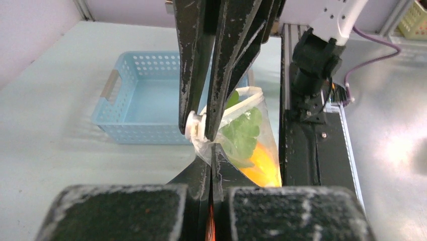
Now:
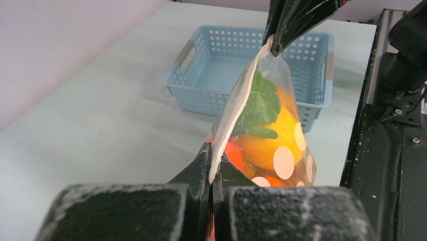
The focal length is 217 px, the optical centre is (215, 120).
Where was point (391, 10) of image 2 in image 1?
[289, 24]
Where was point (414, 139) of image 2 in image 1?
[323, 135]
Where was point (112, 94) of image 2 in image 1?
[27, 139]
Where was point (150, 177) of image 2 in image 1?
hidden
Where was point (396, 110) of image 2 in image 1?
[307, 112]
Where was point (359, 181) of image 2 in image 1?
[291, 180]
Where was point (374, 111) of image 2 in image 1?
[292, 115]
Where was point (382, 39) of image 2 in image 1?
[287, 50]
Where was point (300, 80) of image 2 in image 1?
hidden
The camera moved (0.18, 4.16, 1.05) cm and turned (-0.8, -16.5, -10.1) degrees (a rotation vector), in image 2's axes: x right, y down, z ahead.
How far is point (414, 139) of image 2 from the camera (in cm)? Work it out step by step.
Same point in image 1: (323, 135)
Lens distortion: small
Corrected for the turn = (323, 135) rotated by (0.8, 16.5, 10.1) degrees = (411, 164)
Parallax in y = 164 - 139 = 25 px
Pixels from centre = 164 - 120 = 44 px
Depth = (focal length × move down - pixels from centre × move ahead) / parallax = (217 × 4.16 - 44 × 1.05) / 25 = (902.72 - 46.2) / 25 = 856.52 / 25 = 34.3 cm
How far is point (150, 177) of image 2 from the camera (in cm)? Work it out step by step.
Same point in image 1: hidden, so can't triangulate
Depth ≈ 38.3 cm
